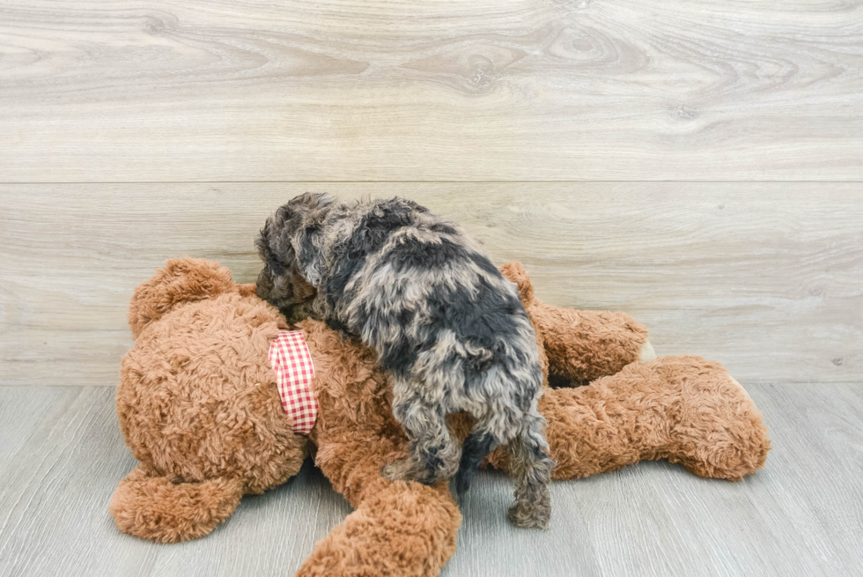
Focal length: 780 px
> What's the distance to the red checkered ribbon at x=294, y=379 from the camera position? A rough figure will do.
Somewhere near 77 cm.
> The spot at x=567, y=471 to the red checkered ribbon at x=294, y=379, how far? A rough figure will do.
I'd say 31 cm.
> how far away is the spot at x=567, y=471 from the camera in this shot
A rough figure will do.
The camera is 83 cm from the spot at x=567, y=471.
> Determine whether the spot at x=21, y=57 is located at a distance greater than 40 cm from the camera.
yes
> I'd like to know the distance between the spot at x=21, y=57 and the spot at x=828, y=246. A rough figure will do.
Somewhere around 98 cm.
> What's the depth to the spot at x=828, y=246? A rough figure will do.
It's roughly 97 cm from the lens.
